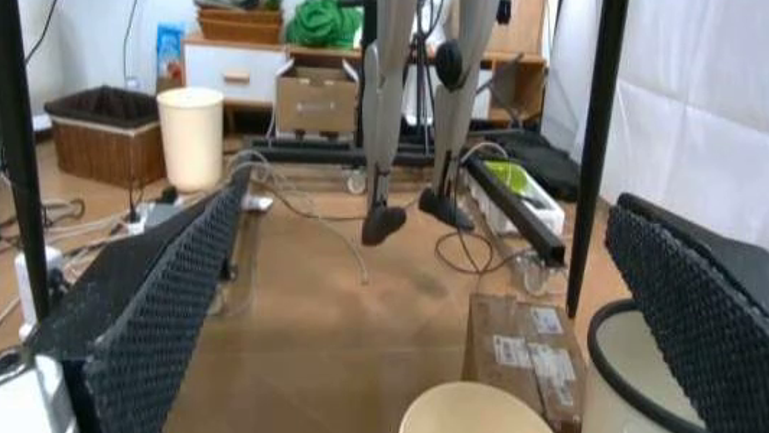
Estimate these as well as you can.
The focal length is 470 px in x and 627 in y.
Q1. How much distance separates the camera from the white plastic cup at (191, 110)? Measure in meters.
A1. 1.77 metres

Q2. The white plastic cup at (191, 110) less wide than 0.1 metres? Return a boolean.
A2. false

